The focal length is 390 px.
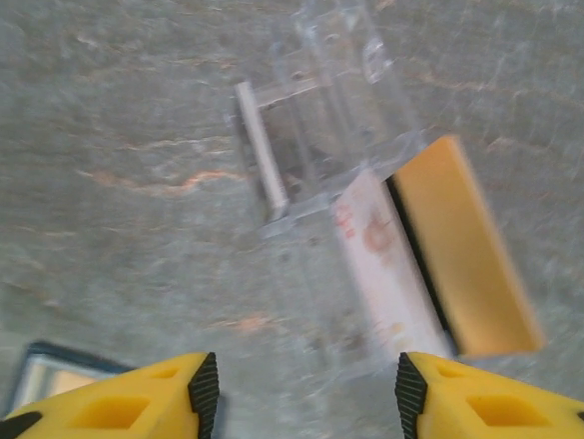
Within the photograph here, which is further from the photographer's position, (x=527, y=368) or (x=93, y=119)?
(x=93, y=119)

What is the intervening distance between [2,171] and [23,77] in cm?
8.6

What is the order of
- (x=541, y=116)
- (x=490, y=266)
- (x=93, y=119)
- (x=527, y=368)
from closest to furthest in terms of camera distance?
(x=490, y=266)
(x=527, y=368)
(x=541, y=116)
(x=93, y=119)

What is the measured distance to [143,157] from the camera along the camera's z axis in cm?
30.9

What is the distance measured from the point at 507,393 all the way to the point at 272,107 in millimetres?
260

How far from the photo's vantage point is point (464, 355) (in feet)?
0.490

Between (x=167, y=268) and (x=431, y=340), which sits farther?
(x=167, y=268)

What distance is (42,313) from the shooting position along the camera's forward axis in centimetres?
29.9

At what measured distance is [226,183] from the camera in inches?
11.44

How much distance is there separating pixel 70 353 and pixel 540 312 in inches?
12.68

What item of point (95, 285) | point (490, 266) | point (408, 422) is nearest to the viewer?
point (408, 422)

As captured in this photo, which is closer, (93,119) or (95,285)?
(95,285)

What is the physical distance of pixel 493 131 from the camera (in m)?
0.259

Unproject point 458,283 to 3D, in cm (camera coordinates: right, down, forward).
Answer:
(6.5, 2.5, 14.8)

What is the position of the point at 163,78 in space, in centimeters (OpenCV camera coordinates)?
(-10.4, -11.4, 32.0)

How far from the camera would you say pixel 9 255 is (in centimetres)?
31.5

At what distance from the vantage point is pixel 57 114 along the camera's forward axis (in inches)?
13.13

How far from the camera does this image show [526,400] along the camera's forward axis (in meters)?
0.065

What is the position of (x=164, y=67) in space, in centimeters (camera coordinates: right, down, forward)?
(-10.4, -12.4, 32.2)

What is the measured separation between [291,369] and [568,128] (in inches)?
9.56

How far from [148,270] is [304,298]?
11.8 centimetres

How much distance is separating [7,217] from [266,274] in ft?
0.732

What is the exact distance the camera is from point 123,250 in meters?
0.296
